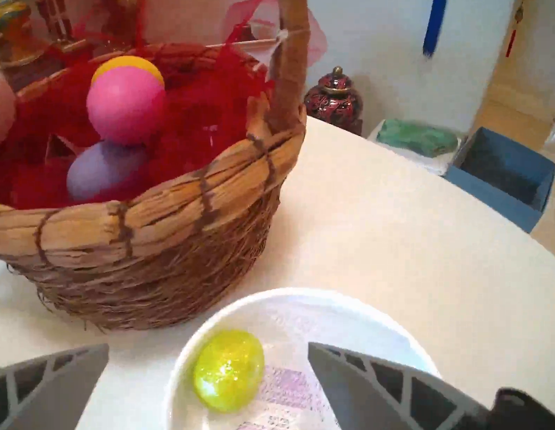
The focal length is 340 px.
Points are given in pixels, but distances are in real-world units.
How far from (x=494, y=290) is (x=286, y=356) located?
18.2 cm

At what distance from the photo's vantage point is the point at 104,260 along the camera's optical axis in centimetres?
14.3

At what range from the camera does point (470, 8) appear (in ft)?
3.649

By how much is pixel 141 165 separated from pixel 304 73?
0.322ft

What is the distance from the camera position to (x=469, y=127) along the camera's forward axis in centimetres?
135.6

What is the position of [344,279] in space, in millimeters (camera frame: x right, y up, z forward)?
(53, -49, 271)

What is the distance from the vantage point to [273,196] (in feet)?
0.716

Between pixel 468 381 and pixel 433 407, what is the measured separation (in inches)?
7.10

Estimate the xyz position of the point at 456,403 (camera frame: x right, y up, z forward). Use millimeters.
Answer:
(41, -40, 71)

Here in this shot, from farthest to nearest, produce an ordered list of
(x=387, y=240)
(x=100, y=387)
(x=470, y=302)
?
(x=387, y=240) → (x=470, y=302) → (x=100, y=387)

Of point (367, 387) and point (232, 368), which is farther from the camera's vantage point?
point (232, 368)

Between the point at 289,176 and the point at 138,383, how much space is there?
0.802ft

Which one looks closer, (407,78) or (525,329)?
(525,329)

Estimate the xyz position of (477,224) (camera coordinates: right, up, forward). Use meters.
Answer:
(0.184, -0.007, 0.323)

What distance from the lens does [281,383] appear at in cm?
19.2

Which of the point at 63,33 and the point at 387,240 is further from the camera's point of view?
the point at 63,33

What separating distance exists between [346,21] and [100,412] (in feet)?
4.835

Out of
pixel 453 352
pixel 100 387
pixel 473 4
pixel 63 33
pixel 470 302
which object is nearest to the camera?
pixel 100 387

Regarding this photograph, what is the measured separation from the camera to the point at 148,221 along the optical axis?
14.2 centimetres

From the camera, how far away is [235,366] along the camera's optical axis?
16.1 cm

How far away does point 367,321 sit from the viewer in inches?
7.51

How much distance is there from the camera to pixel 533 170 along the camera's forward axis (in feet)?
4.286

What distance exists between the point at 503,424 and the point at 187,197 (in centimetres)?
13.2
